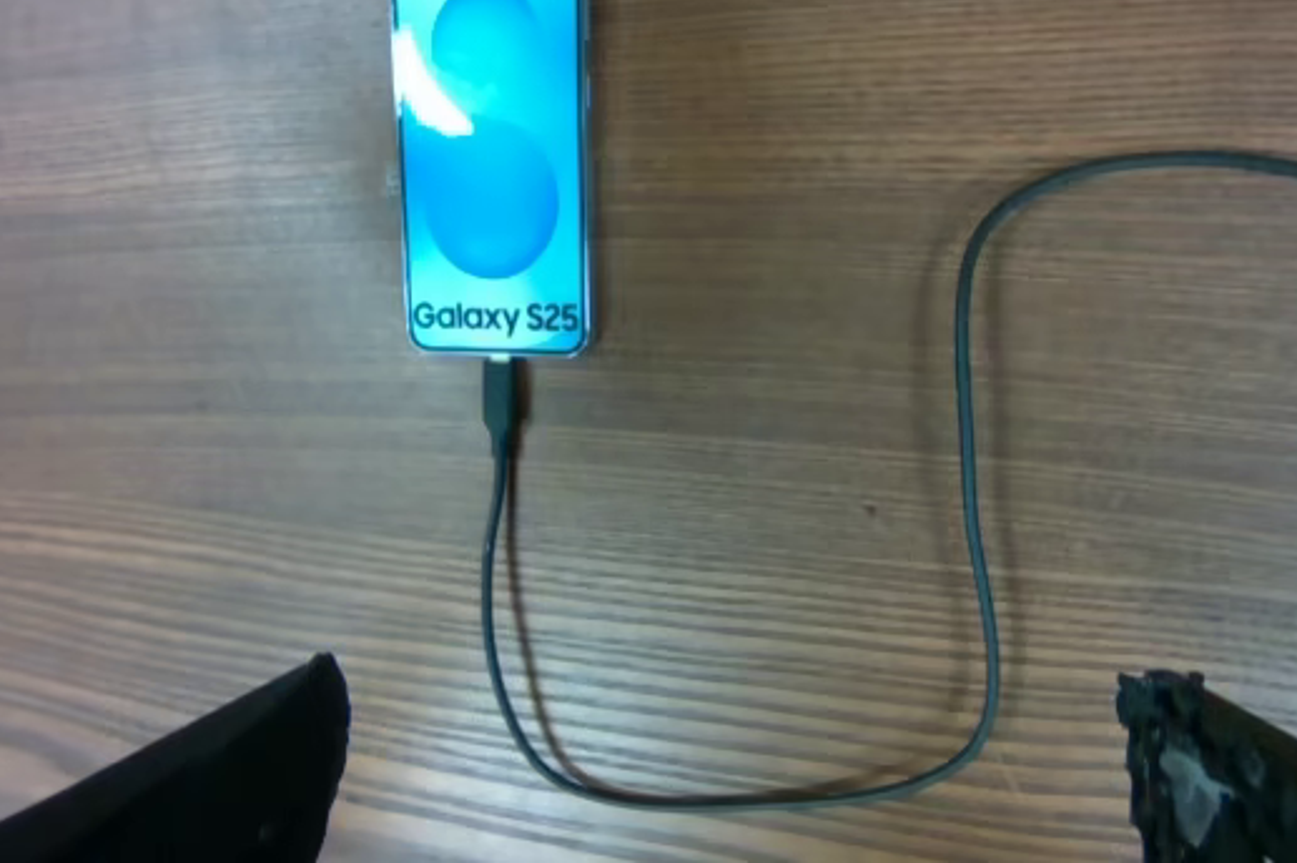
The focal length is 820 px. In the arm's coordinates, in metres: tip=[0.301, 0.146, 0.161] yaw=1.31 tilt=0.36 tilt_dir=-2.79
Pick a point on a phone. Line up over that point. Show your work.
Phone: at (487, 13)
Where the gripper would land: (854, 447)
Gap right in the picture ≈ -0.122 m
Gap up in the picture ≈ 0.137 m
Picture right, in the arm's axes = (cos(yaw), sin(yaw)) = (cos(1.31), sin(1.31)) = (0.258, 0.966)
Picture up, in the arm's axes = (-sin(yaw), cos(yaw)) = (-0.966, 0.258)
Move = gap right × picture right + gap up × picture up = -0.122 × (0.258, 0.966) + 0.137 × (-0.966, 0.258) = (-0.164, -0.083) m
Target = tip + move = (0.301, 0.146) + (-0.164, -0.083) = (0.137, 0.063) m
Distance to move = √((-0.164)² + (-0.083)²) = 0.184 m
Lined up before moving (within 0.02 m)? 0.184 ≥ 0.02, so no
